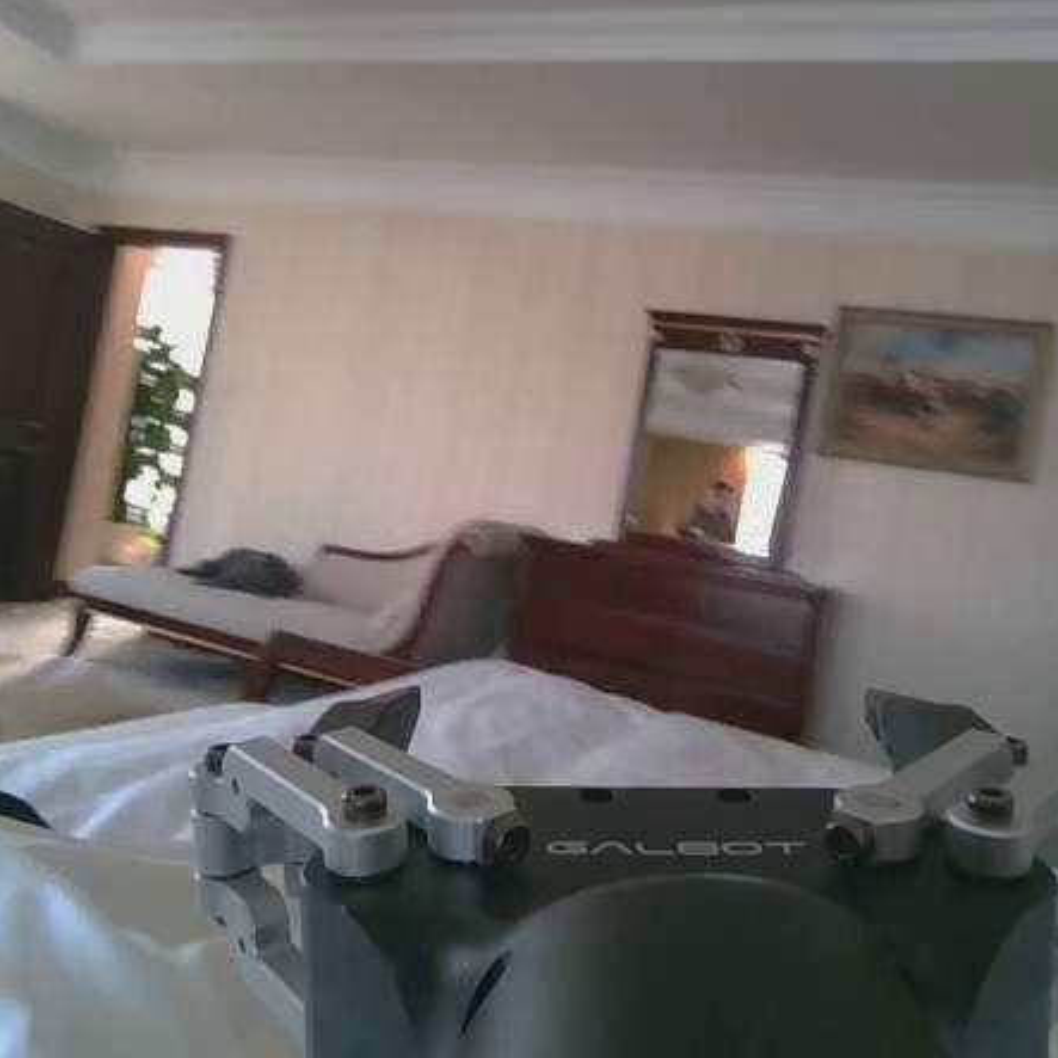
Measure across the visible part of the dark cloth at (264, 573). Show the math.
Physical span ≈ 43.4 cm
Opposite edges: (200, 562), (299, 580)
Apparent span = √((299 - 200)² + (580 - 562)²) = 101 px
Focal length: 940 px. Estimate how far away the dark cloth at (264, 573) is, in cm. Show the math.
Depth = focal length · physical span / apparent span = 940 · 43.4 / 101 = 403.9 cm
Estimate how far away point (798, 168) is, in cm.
361.0
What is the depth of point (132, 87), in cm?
394.4
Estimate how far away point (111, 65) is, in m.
3.75
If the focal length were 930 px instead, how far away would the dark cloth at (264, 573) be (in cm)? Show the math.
Depth = focal length · physical span / apparent span = 930 · 43.4 / 101 = 399.6 cm
